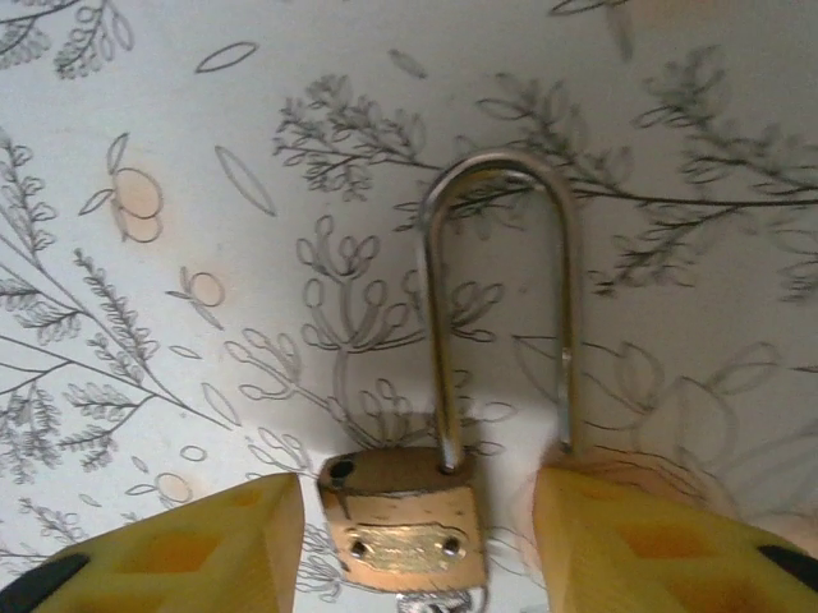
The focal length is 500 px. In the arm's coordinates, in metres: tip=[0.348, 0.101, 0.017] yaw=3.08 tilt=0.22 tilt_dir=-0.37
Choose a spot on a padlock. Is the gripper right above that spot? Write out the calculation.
Padlock: at (401, 510)
Spot straight below the gripper: (419, 496)
Gap right in the picture ≈ -0.002 m
Gap up in the picture ≈ 0.002 m
Picture right, in the arm's axes = (cos(yaw), sin(yaw)) = (cos(3.08), sin(3.08)) = (-0.998, 0.062)
Picture up, in the arm's axes = (-sin(yaw), cos(yaw)) = (-0.062, -0.998)
Move = gap right × picture right + gap up × picture up = -0.002 × (-0.998, 0.062) + 0.002 × (-0.062, -0.998) = (0.002, -0.002) m
Goal = tip + move = (0.348, 0.101) + (0.002, -0.002) = (0.350, 0.099) m
Length of the move = √(0.002² + (-0.002)²) = 0.003 m
Lined up (within 0.02 m)? 0.003 < 0.02, so yes
